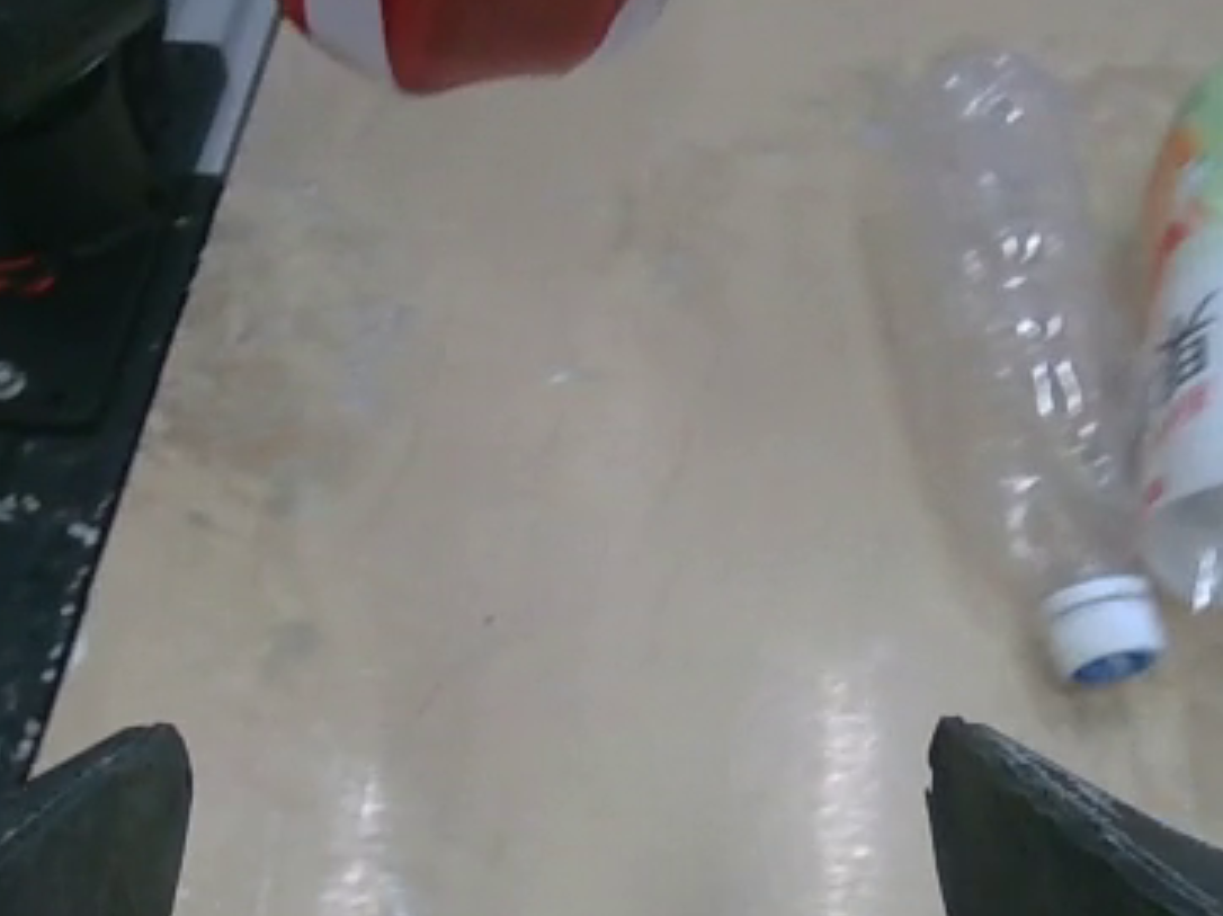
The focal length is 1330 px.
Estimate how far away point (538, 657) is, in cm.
41.1
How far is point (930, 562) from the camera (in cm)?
42.3
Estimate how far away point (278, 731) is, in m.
0.40
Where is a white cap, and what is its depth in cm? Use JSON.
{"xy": [1099, 623], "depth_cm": 37.4}
